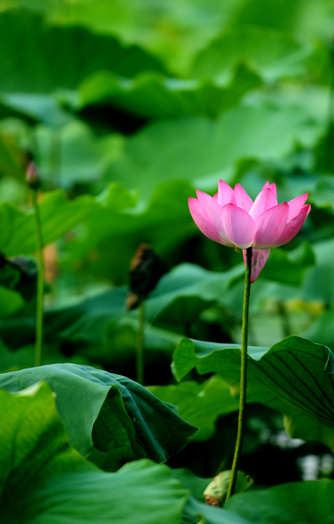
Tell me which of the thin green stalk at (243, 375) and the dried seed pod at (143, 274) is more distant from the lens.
The dried seed pod is the farther one.

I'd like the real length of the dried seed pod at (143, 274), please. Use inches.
Roughly 4.1 in at its longest.

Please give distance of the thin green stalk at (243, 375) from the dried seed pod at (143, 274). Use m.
My estimate is 0.380 m.

